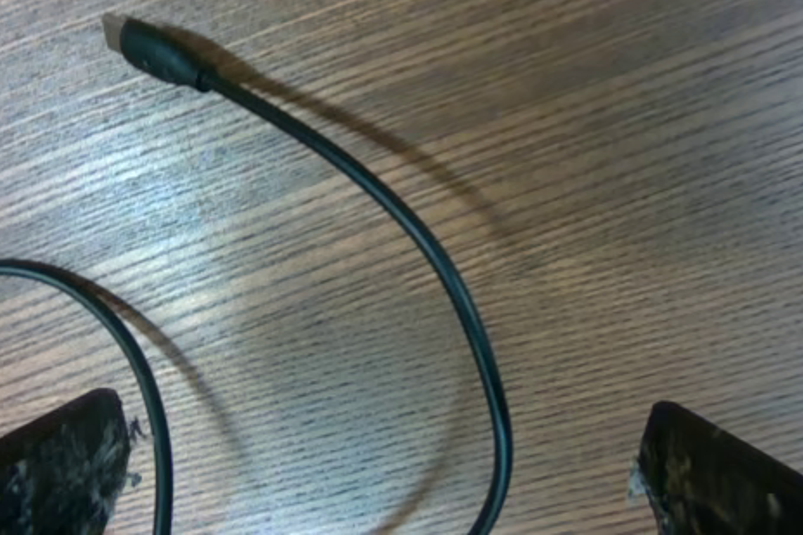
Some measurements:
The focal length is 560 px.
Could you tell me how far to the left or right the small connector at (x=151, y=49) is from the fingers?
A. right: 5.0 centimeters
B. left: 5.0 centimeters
B.
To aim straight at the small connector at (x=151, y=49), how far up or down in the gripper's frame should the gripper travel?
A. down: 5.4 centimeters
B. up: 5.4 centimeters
B.
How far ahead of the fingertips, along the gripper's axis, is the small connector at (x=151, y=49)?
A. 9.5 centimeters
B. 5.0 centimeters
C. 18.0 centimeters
B.
